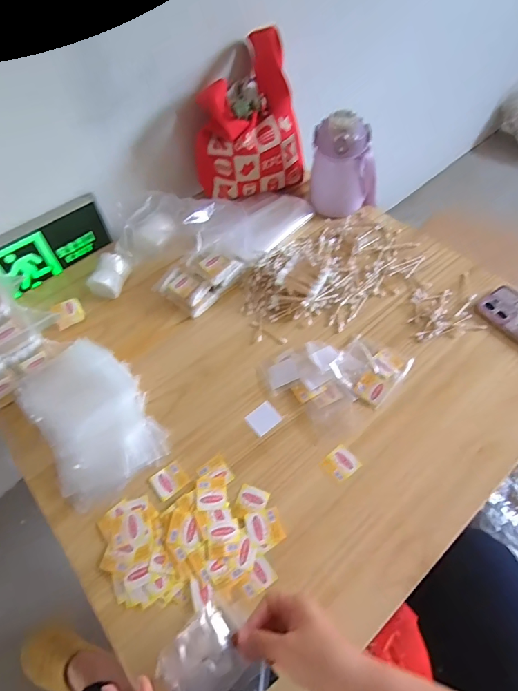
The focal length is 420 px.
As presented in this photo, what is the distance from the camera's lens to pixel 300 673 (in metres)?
0.351

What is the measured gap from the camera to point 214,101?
75.6cm

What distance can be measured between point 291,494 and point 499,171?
5.699 feet

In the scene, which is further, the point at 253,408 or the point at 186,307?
the point at 186,307

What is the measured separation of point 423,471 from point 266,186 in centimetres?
60.7

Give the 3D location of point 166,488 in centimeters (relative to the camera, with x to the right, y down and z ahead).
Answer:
(-12.2, 18.9, 55.6)

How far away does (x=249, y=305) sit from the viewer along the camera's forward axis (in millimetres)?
718

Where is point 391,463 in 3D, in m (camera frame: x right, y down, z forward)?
(0.177, 0.157, 0.557)

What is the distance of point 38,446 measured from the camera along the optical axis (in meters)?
0.599

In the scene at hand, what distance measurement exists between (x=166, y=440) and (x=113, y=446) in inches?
2.77

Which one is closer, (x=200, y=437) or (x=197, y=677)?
(x=197, y=677)

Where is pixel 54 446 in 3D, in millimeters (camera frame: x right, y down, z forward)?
(-274, 135, 563)

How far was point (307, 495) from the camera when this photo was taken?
1.769 ft

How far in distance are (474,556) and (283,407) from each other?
31.0 centimetres

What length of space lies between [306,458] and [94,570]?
0.963 ft

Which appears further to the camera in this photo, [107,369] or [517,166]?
[517,166]

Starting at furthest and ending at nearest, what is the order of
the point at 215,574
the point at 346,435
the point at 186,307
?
the point at 186,307, the point at 346,435, the point at 215,574

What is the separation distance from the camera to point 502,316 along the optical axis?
26.11 inches

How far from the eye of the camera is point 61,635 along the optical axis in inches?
32.00

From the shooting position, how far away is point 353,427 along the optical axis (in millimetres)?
576

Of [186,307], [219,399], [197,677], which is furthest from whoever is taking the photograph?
[186,307]

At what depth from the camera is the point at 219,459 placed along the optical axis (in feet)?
1.881

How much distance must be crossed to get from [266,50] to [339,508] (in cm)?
77.0
